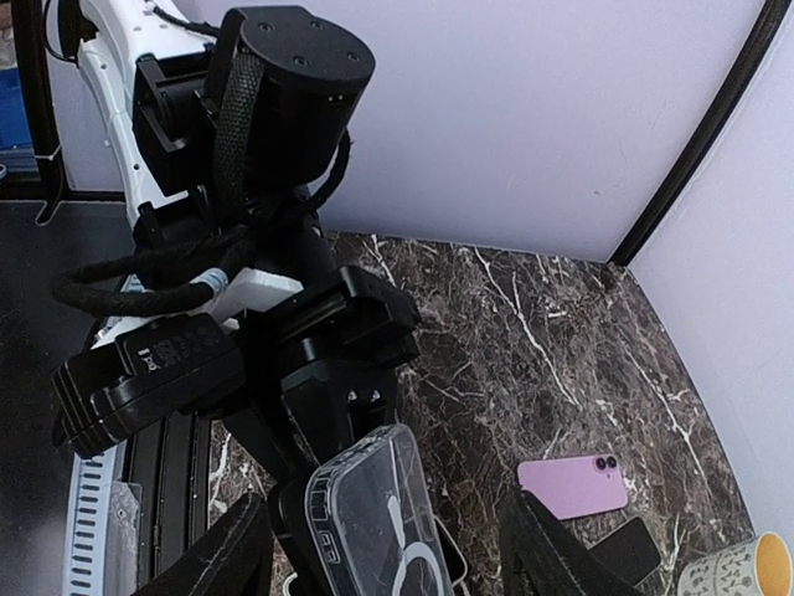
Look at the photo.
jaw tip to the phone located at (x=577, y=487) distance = 399 millimeters
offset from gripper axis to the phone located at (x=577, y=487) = right 207 millimeters, down 269 millimeters
